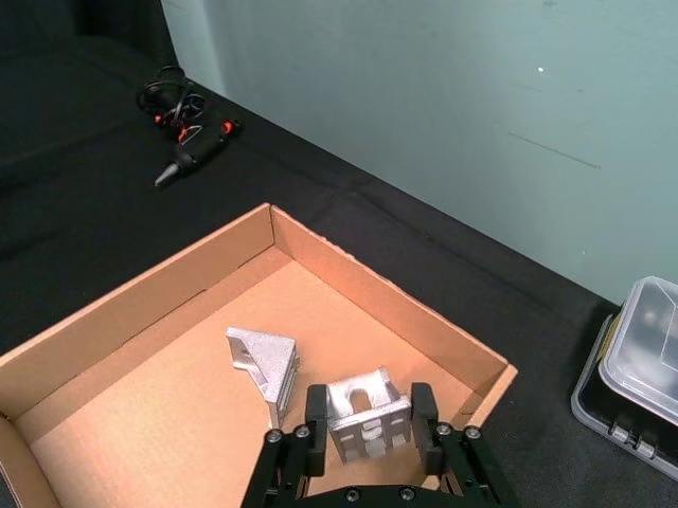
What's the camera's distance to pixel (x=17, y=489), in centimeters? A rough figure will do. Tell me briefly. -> That's 18 centimeters.
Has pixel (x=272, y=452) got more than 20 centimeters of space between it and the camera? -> No
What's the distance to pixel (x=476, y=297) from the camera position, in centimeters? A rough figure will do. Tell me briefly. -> It's about 30 centimeters away.
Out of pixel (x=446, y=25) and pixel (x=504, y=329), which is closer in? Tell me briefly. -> Closer: pixel (x=504, y=329)
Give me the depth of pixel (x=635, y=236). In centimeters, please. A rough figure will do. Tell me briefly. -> I'd estimate 53 centimeters.
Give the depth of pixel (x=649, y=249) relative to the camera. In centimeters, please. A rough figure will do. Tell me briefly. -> Close to 52 centimeters.
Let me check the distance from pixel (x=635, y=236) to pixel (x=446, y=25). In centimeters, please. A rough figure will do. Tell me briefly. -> That's roughly 37 centimeters.
